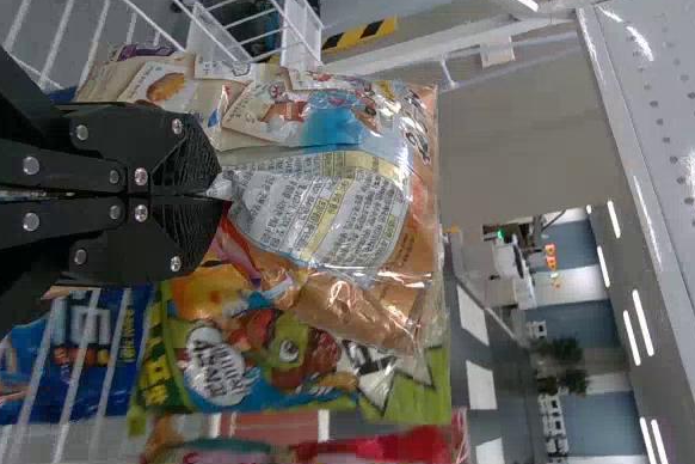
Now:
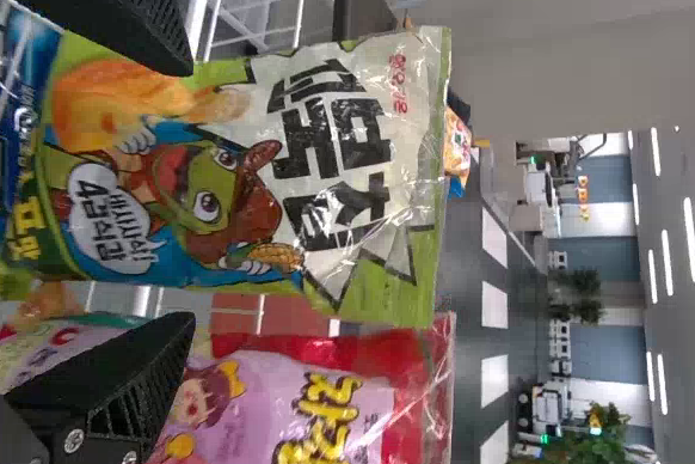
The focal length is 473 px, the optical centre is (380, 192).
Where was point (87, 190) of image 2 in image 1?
[200, 346]
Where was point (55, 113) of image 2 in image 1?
[175, 293]
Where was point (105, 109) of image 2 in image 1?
[211, 288]
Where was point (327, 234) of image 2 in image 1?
[373, 361]
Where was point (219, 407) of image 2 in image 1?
out of view
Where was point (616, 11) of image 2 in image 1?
[554, 111]
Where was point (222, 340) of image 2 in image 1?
[302, 448]
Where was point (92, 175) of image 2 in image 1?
[204, 335]
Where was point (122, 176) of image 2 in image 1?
[225, 334]
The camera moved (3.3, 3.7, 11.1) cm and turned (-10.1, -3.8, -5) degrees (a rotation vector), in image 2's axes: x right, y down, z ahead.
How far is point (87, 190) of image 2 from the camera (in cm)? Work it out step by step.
In image 1: (200, 346)
Lens distortion: small
Without the rotation = (200, 346) rotated by (10.1, 3.8, 5) degrees = (233, 242)
Parallax in x = 233 − 87 = 146 px
Pixels from centre = 233 − 380 = -147 px
Depth = (focal length × move right − pixels from centre × move ahead) ÷ parallax = (473 × 3.3 − (-147) × 11.1) ÷ 146 = (1560.9 − (-1631.7)) ÷ 146 = 3192.6 ÷ 146 = 21.9 cm
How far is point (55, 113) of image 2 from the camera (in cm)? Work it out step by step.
In image 1: (175, 293)
Lens distortion: small
Without the rotation = (175, 293) rotated by (10.1, 3.8, 5) degrees = (211, 191)
Parallax in x = 211 − 55 = 156 px
Pixels from centre = 211 − 380 = -169 px
Depth = (focal length × move right − pixels from centre × move ahead) ÷ parallax = (473 × 3.3 − (-169) × 11.1) ÷ 156 = (1560.9 − (-1875.9)) ÷ 156 = 3436.8 ÷ 156 = 22.0 cm
